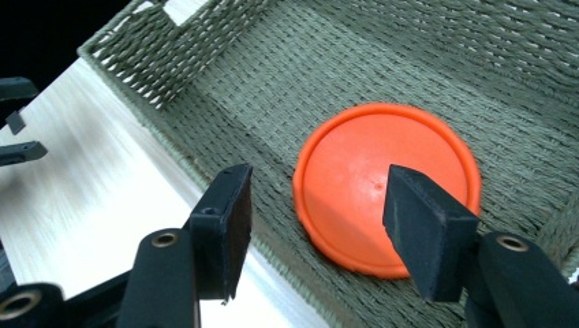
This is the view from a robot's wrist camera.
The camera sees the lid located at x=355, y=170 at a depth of 0.265 meters.
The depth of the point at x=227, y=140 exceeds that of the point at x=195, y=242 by 0.262 meters.
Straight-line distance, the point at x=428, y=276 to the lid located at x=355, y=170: 0.193 meters.
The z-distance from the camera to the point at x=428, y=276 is 0.075 meters.
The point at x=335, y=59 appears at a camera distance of 0.335 meters.
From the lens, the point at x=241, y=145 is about 0.325 meters away.
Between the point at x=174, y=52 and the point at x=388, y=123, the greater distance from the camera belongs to the point at x=174, y=52.
